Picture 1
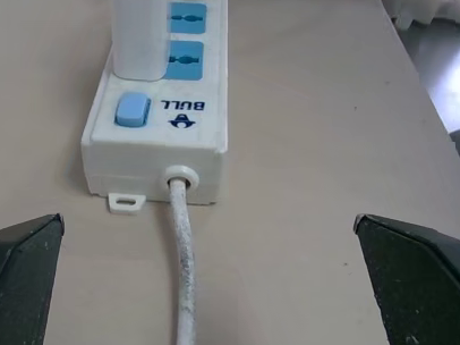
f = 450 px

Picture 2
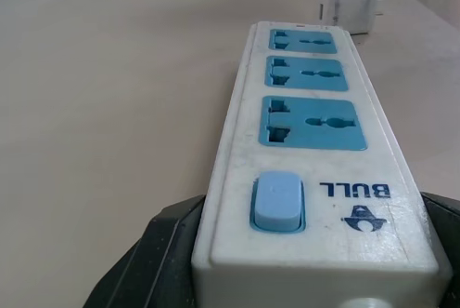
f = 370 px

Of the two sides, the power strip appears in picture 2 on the right.
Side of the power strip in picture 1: left.
